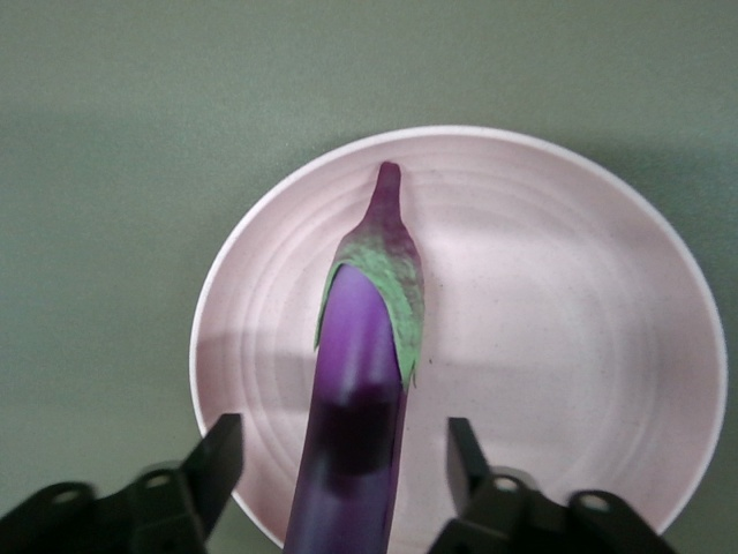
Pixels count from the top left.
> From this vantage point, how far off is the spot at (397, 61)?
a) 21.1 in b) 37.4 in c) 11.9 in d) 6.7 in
d
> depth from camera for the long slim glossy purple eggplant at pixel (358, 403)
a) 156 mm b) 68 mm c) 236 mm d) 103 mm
a
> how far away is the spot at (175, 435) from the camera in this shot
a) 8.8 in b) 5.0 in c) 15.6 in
a
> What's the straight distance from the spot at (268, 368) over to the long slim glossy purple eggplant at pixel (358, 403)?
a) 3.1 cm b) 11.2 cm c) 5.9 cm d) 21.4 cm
c
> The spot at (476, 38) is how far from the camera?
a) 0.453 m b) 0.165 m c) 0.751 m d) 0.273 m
b
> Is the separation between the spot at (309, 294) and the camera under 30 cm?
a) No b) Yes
b
